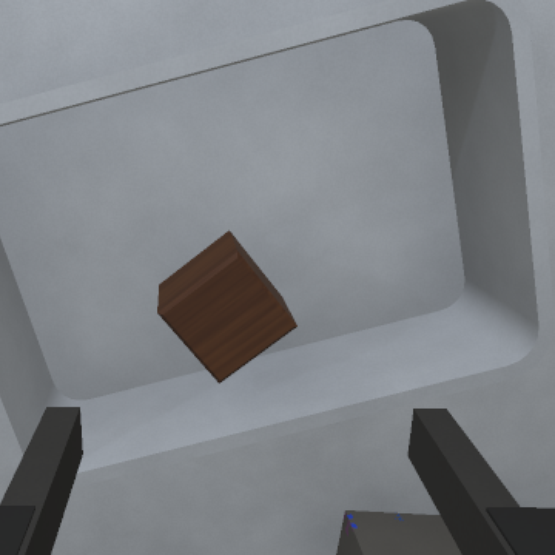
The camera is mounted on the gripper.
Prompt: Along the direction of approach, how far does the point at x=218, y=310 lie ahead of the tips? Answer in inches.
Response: Approximately 3.1 inches

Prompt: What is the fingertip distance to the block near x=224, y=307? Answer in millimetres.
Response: Approximately 79 millimetres

